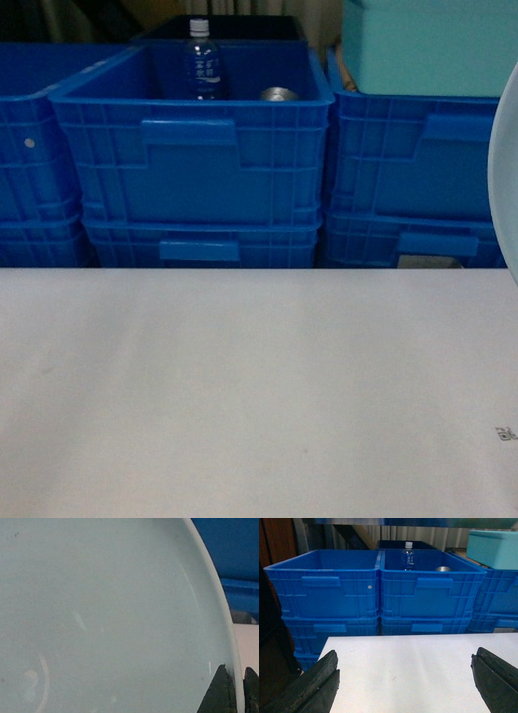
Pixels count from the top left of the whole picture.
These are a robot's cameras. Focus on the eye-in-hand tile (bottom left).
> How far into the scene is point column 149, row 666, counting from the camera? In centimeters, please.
11.5 cm
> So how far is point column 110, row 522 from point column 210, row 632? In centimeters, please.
5.2 cm
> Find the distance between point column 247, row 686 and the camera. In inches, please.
3.3 in
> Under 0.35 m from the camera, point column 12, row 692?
Yep
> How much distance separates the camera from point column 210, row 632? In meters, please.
0.093 m
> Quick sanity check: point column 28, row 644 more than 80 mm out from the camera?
Yep
